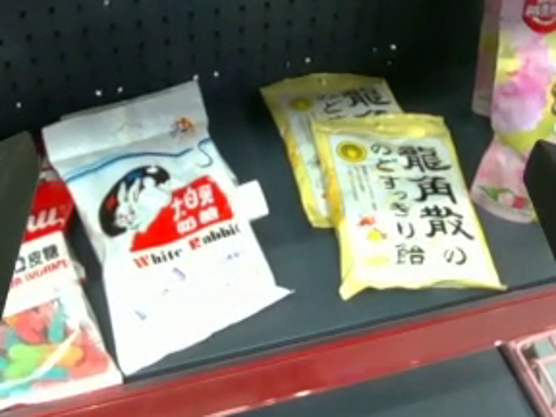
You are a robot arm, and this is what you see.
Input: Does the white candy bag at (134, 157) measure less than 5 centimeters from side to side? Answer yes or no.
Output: No
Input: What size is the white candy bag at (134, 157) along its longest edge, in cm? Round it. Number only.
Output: 21
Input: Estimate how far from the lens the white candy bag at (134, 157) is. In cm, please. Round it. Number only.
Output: 52
